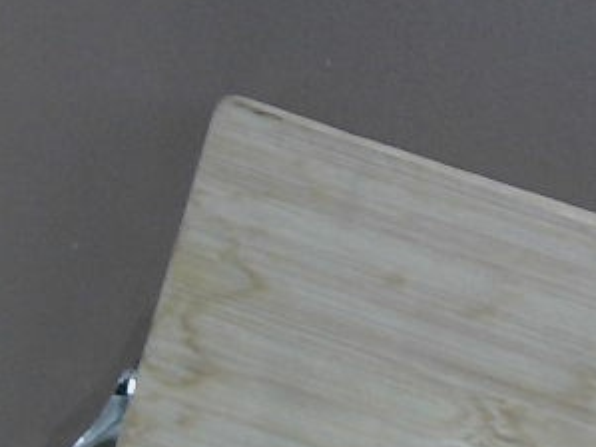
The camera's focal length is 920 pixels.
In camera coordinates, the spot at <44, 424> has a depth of 219mm.
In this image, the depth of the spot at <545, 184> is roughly 196mm.
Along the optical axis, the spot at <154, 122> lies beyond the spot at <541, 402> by 33mm.
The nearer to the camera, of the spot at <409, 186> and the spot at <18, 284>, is the spot at <409, 186>.
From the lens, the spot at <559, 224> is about 179mm away.
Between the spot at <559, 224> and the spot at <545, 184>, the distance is 19mm.
